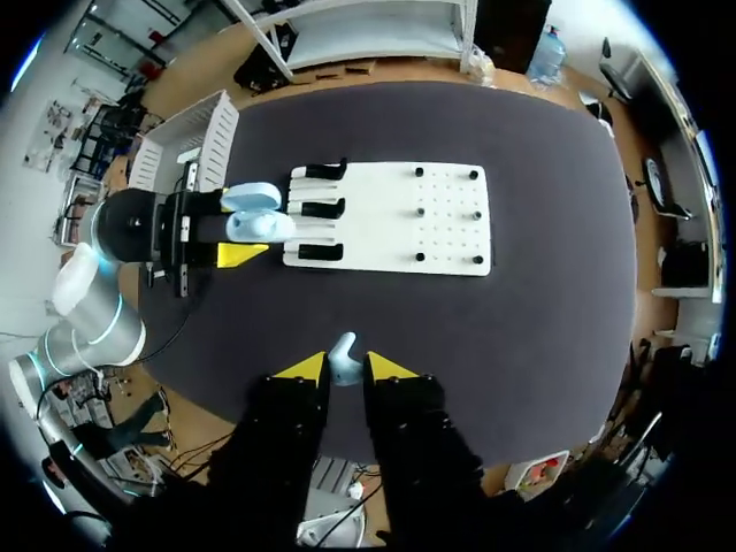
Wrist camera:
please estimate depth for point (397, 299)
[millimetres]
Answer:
326 millimetres
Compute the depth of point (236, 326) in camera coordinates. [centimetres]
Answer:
38.2 centimetres
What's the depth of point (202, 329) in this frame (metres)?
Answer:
0.401 metres
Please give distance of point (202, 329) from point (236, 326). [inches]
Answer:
3.7 inches
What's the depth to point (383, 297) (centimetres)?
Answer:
33.0 centimetres
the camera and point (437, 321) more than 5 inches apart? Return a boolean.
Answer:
true
